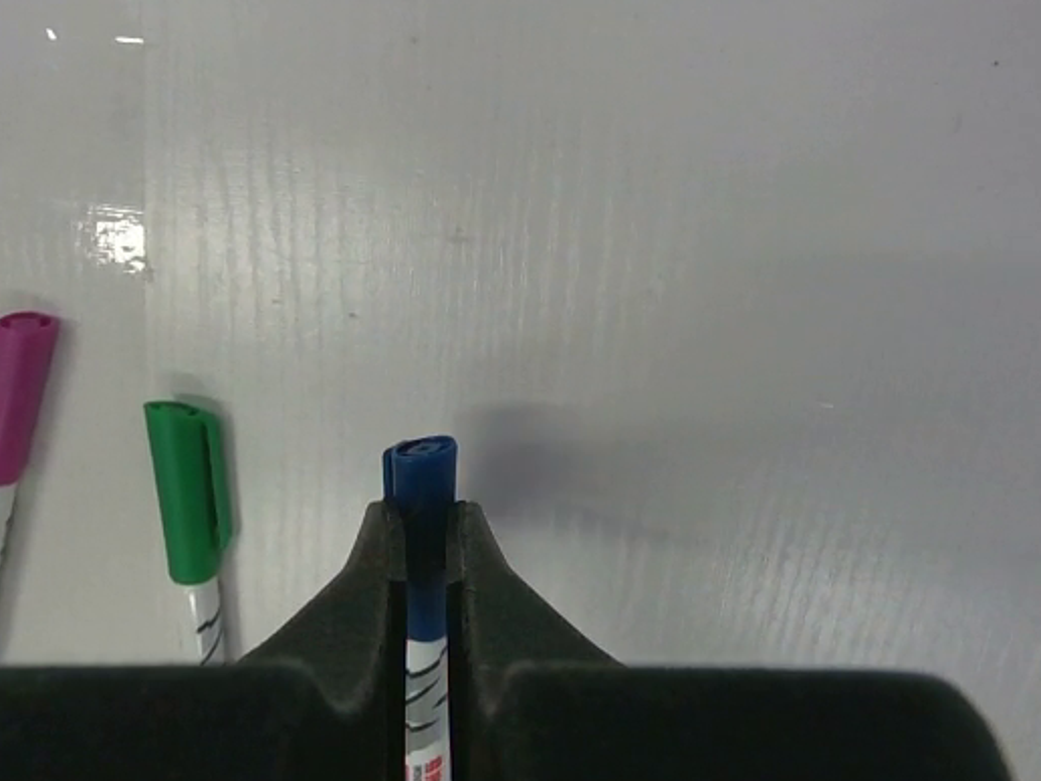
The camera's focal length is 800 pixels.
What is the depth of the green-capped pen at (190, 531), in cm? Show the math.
Physical size: about 1.4 cm
Opposite edges: (165, 535), (231, 526)
Size in pixels = sqrt((231 - 165)^2 + (535 - 526)^2) = 67 px
Depth = focal length * physical size / size in pixels = 800 * 1.4 / 67 = 16.7 cm
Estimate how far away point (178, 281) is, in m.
0.168
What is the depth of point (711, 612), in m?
0.162
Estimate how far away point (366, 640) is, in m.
0.083
